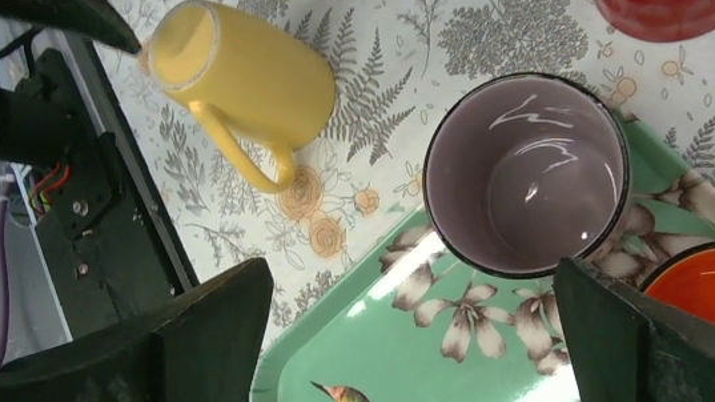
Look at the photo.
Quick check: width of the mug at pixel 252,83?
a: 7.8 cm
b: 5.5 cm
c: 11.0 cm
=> a
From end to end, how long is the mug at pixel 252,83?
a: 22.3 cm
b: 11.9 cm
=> b
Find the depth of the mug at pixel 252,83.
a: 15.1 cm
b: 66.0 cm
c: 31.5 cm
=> c
